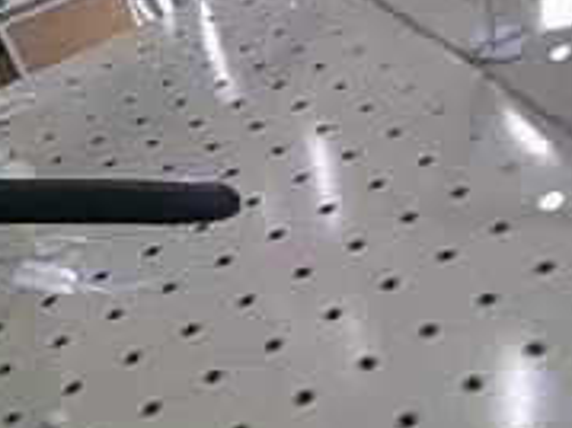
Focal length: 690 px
Question: Check whether the distance from the camera to the white pegboard located at (509, 289) is below 50 cm. True or false?
Answer: true

Question: Check whether the distance from the camera to the point at (161, 119) is below 100 cm. True or false?
Answer: true

Question: Check whether the distance from the camera to the point at (413, 394) is below 40 cm. True or false?
Answer: true

Question: Check whether the distance from the camera to the point at (404, 346) is below 60 cm. True or false?
Answer: true

Question: Check whether the distance from the camera to the point at (52, 81) is below 80 cm. True or false?
Answer: true

Question: Check whether the distance from the camera to the point at (183, 317) is below 25 cm. True or false?
Answer: false

